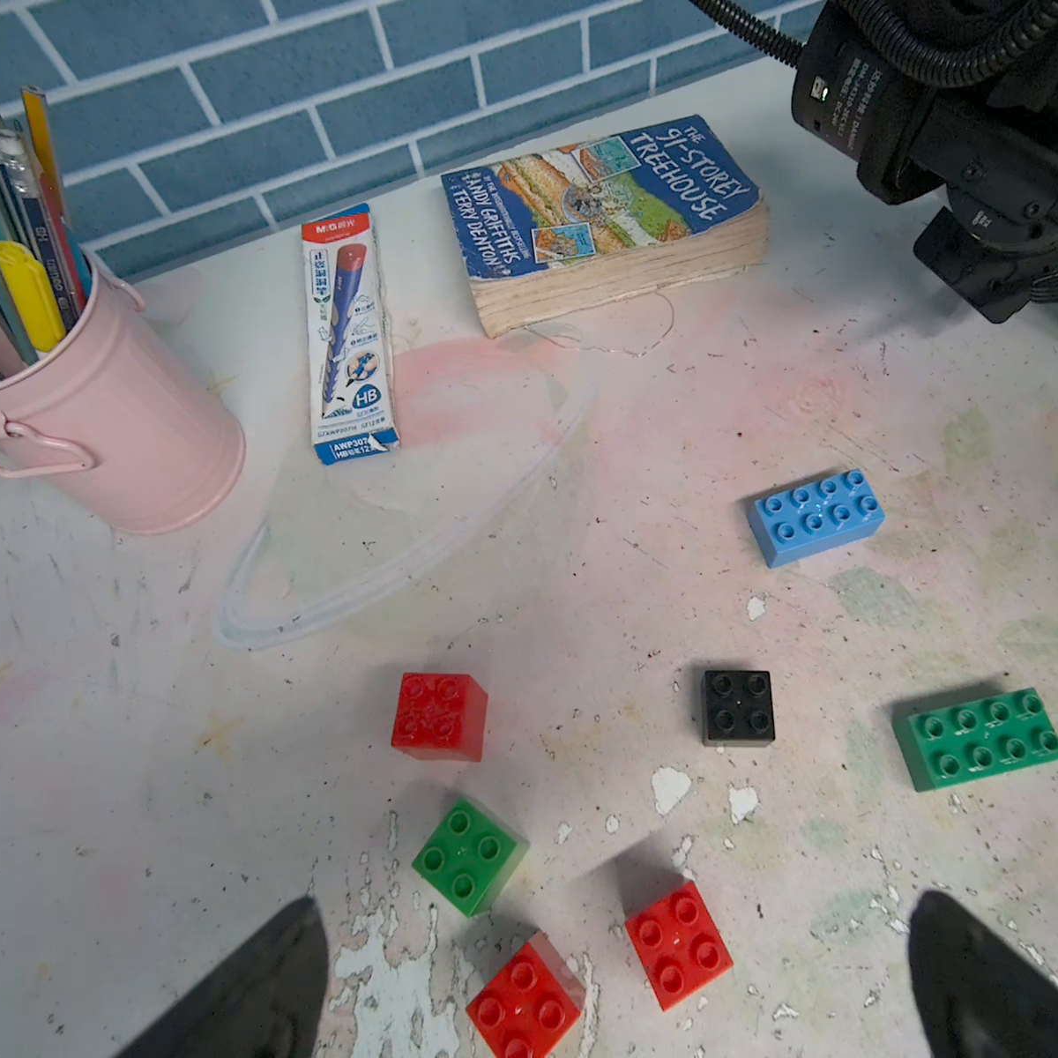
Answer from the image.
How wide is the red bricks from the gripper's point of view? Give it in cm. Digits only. 3.2
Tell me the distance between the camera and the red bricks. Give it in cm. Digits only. 23.2
